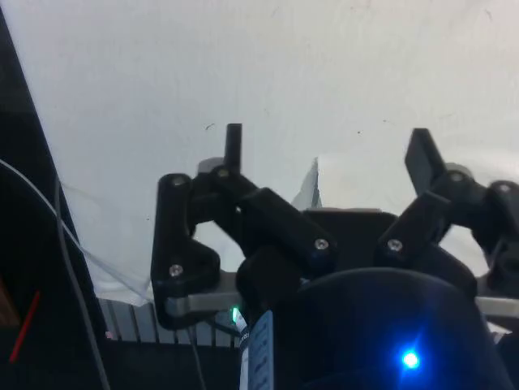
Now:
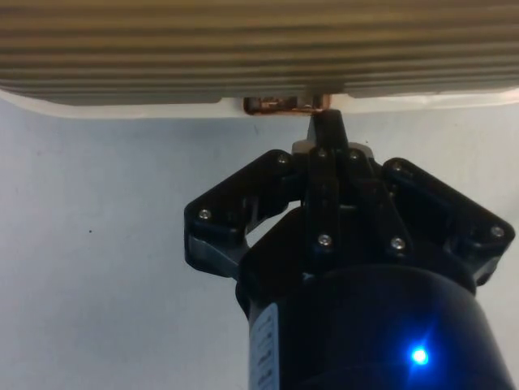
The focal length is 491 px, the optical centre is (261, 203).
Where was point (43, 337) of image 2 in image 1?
[109, 51]
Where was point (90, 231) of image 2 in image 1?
out of view
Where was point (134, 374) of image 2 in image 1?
[183, 92]
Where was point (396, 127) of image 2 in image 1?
out of view
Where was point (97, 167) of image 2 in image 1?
out of view
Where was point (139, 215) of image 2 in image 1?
out of view
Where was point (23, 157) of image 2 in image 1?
out of view
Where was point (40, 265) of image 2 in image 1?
out of view
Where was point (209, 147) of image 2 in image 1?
out of view
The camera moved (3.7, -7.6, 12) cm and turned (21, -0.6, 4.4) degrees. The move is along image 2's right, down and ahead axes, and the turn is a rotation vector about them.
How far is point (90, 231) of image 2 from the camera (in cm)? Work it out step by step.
Same point in image 1: out of view, so can't triangulate
Estimated depth ≈ 44.3 cm
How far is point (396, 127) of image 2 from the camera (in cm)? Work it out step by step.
Same point in image 1: out of view, so can't triangulate
Estimated depth ≈ 40.0 cm
